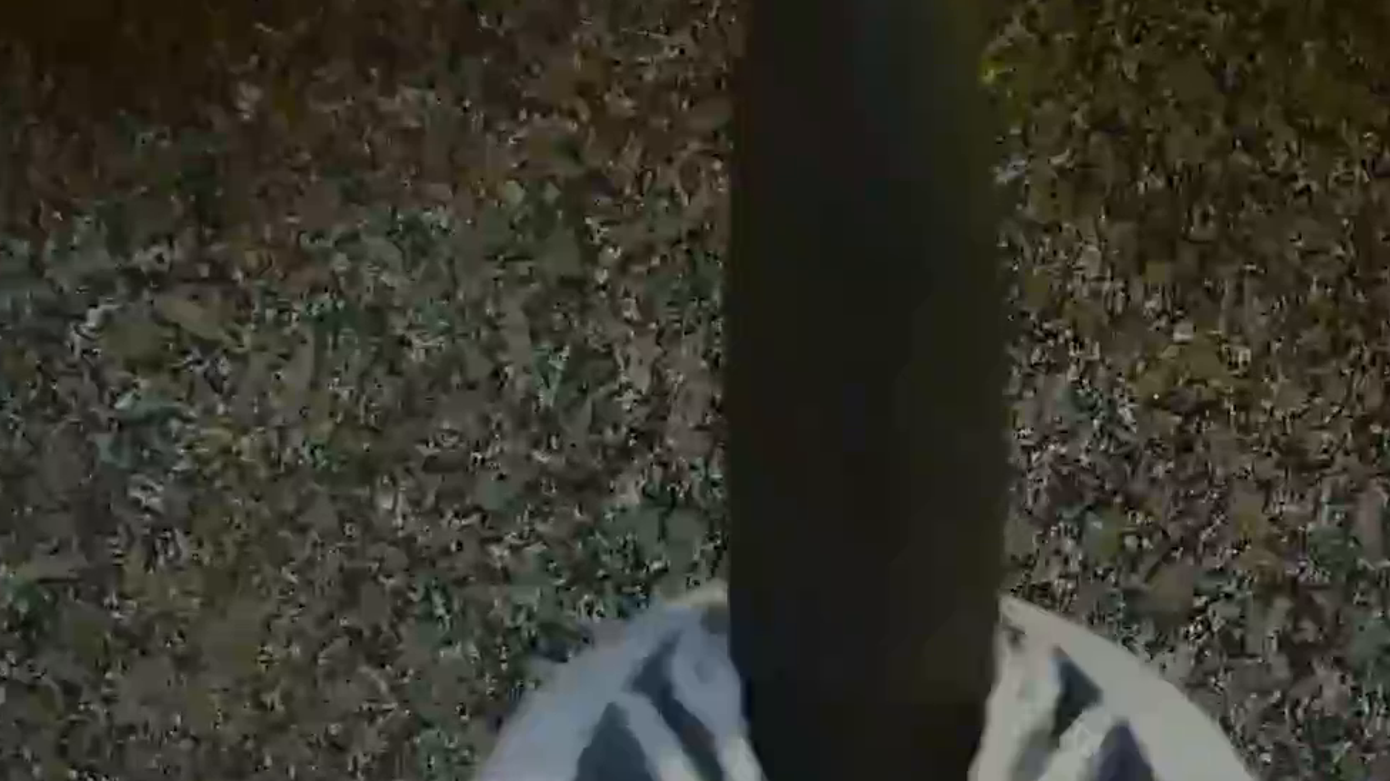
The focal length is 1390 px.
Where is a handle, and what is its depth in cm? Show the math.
Location: (868, 268)
Edge pixels: (729, 301), (999, 297)
Apparent span = √((999 − 729)² + (301 − 297)²) = 270 px
True span ≈ 2.0 cm
Depth = focal length × true span ÷ apparent span = 1390 × 2.0 ÷ 270 = 10.3 cm
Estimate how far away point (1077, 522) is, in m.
0.54
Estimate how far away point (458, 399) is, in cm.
52.8
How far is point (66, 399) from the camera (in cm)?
51.7
